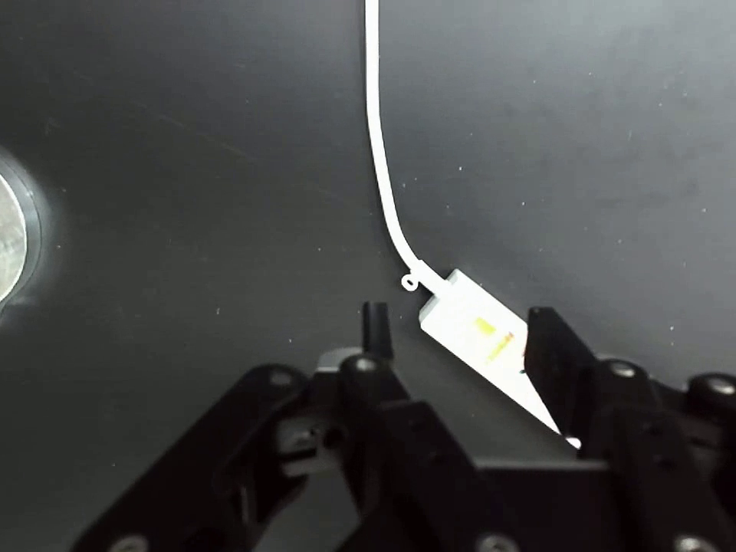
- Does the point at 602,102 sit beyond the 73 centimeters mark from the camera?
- No.
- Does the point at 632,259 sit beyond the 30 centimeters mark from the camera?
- Yes.
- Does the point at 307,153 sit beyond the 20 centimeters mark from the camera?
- Yes.
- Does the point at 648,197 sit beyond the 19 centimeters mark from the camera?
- Yes.
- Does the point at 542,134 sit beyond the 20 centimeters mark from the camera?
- Yes.
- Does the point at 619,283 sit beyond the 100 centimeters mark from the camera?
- No.
